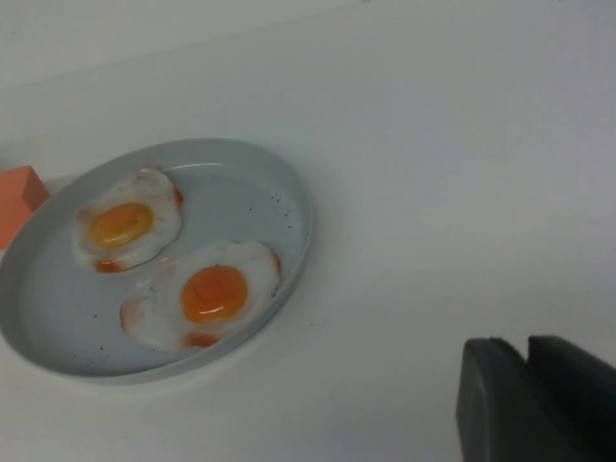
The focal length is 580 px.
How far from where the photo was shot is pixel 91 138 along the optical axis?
0.464 m

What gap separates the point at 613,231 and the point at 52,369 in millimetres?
293

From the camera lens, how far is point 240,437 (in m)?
0.260

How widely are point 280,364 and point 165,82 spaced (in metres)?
0.320

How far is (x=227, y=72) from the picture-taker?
50.4 centimetres

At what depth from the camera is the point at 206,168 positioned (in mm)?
397

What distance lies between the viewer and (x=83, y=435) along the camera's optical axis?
27.2 cm

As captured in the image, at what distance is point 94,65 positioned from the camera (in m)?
0.554

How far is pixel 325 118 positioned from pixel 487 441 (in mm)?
364

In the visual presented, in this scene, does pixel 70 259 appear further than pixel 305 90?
No

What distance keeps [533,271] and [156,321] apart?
19.5cm

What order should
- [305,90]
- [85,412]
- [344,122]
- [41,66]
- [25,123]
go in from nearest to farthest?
[85,412] < [344,122] < [305,90] < [25,123] < [41,66]

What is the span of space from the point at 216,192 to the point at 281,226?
0.197ft

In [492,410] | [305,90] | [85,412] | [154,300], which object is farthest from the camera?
[305,90]

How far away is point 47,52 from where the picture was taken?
0.539 m

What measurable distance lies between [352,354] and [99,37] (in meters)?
0.410

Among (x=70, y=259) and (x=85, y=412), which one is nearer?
(x=85, y=412)

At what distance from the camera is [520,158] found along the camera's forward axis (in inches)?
14.25

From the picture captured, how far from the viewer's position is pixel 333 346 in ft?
0.939

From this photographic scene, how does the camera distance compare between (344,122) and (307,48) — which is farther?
(307,48)

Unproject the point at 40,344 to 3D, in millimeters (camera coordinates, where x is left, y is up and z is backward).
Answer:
(142, -60, -302)

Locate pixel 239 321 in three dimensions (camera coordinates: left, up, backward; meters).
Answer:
(0.035, -0.045, -0.291)

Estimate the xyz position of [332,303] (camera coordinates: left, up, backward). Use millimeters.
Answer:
(-13, -38, -305)
